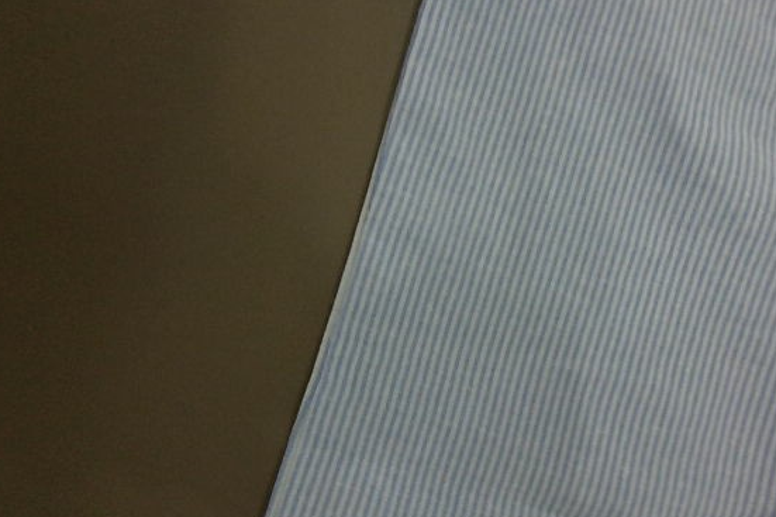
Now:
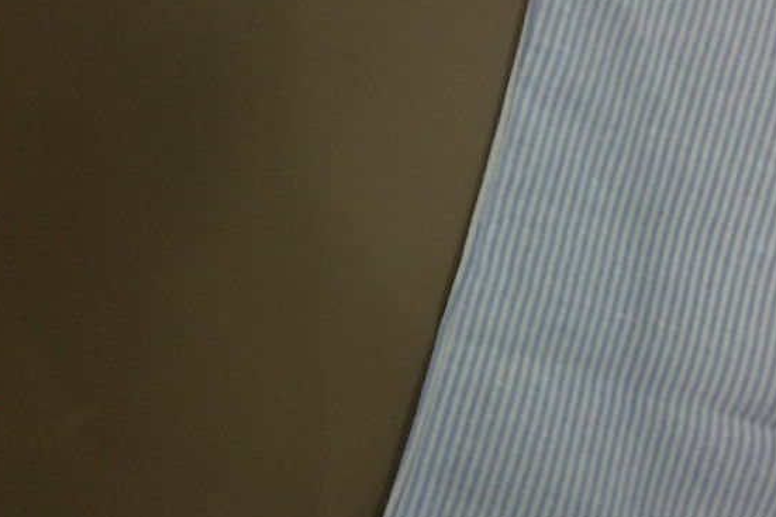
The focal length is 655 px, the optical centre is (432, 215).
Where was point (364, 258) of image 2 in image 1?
[225, 372]
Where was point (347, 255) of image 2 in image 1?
[210, 369]
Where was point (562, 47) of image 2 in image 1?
[407, 192]
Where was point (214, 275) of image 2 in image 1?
[89, 386]
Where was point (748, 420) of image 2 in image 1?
[553, 512]
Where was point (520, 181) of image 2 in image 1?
[366, 306]
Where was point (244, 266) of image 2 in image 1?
[116, 378]
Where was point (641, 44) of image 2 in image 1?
[474, 192]
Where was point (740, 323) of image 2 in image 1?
[546, 431]
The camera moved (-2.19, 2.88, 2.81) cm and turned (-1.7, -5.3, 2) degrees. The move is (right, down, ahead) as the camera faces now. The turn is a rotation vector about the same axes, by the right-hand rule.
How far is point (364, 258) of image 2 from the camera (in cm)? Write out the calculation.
Match in image 1: (225, 372)
Lens distortion: small
Without the rotation = (225, 372) rotated by (1.7, 5.3, -2) degrees = (296, 354)
Disparity in y = 354 − 258 = 96 px
Pixels from centre = 354 − 215 = 139 px
Depth = (focal length × move down − pixels from centre × move ahead) / disparity = (655 × 2.88 − 139 × 2.81) / 96 = (1886.4 − 390.59) / 96 = 1495.81 / 96 = 15.6 cm
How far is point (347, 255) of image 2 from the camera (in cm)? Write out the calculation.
Match in image 1: (210, 369)
Lens distortion: small
Without the rotation = (210, 369) rotated by (1.7, 5.3, -2) degrees = (282, 351)
Disparity in y = 351 − 255 = 96 px
Pixels from centre = 351 − 215 = 136 px
Depth = (focal length × move down − pixels from centre × move ahead) / disparity = (655 × 2.88 − 136 × 2.81) / 96 = (1886.4 − 382.16) / 96 = 1504.24 / 96 = 15.7 cm
